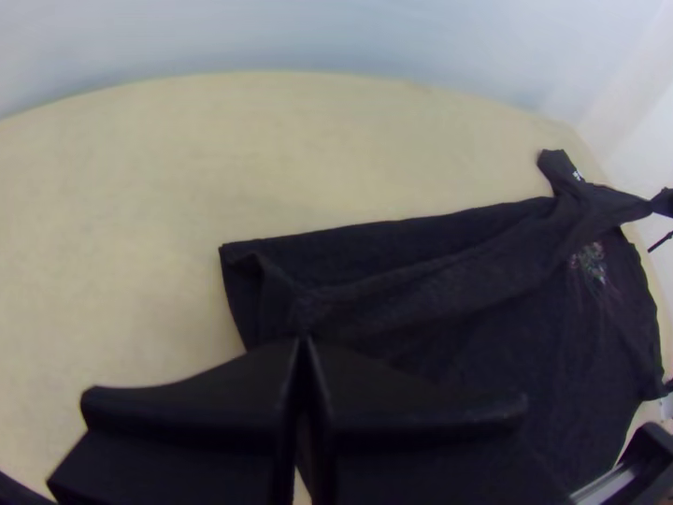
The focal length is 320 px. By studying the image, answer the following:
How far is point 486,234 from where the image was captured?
285 mm

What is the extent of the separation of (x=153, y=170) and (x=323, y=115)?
178 millimetres

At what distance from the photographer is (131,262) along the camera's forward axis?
184 mm

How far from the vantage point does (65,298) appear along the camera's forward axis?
0.156 metres

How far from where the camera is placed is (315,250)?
0.748 ft

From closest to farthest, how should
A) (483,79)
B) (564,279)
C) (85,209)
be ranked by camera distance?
(85,209) → (564,279) → (483,79)

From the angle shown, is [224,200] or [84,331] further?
[224,200]

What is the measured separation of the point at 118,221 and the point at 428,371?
0.804 ft

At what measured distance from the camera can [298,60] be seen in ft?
1.206

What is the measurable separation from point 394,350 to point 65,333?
21.8 centimetres

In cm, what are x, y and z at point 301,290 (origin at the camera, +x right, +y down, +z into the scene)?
(-2.2, 2.4, 20.5)

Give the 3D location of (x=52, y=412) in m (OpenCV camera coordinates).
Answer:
(-0.169, 0.099, 0.120)

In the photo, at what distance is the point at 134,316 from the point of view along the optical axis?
0.169 m

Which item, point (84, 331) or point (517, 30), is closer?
point (84, 331)

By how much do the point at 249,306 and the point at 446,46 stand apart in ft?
1.621

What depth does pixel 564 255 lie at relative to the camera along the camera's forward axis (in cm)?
32.2

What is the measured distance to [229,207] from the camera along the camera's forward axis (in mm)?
228

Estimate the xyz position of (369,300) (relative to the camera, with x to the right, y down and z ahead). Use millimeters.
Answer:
(22, 32, 213)

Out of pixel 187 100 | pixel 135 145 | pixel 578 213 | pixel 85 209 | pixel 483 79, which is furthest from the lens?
pixel 483 79

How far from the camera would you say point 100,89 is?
0.876ft

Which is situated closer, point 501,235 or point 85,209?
point 85,209

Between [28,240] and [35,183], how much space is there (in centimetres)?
6.0

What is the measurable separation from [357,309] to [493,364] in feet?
0.412
